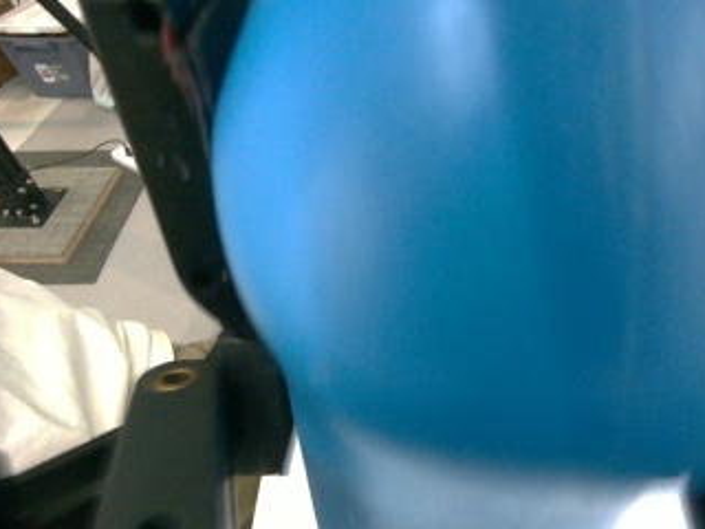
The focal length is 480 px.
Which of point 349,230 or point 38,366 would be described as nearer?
point 349,230

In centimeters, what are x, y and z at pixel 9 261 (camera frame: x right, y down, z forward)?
(-90.0, -0.9, 132.4)

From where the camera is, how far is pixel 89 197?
1.505m

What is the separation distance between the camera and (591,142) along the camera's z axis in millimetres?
47

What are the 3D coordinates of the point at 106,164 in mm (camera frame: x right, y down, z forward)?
(-803, -330, 1629)

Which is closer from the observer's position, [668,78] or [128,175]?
[668,78]

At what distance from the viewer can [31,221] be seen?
143.4 centimetres

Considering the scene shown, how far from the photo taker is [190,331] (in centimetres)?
116.4

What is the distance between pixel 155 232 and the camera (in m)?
1.419

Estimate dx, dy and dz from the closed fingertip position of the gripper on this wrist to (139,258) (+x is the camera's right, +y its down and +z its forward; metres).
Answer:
(-0.591, -0.021, 1.230)

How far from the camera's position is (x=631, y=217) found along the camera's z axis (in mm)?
48

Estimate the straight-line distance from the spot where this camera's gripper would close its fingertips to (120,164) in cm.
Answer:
173.8

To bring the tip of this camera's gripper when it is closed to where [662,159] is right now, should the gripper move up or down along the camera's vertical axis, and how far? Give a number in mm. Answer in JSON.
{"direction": "up", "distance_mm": 17}

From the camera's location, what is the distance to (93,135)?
5.827ft

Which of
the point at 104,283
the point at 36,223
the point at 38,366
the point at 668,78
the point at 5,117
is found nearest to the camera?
the point at 668,78

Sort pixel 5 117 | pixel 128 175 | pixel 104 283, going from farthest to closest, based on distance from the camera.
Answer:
pixel 5 117
pixel 128 175
pixel 104 283

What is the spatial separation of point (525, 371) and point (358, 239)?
0.083 feet

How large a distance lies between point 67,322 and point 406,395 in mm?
403

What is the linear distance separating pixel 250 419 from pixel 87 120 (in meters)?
2.109

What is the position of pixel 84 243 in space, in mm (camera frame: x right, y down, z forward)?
(-742, -59, 1386)

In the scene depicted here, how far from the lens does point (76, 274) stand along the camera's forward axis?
4.263 feet

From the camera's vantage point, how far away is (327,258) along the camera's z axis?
5.7 cm

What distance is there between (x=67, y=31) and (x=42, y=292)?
1.824m

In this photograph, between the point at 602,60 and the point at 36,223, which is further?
the point at 36,223

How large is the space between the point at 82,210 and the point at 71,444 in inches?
52.26

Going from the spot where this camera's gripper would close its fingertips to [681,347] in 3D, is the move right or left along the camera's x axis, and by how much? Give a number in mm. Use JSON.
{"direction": "right", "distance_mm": 21}
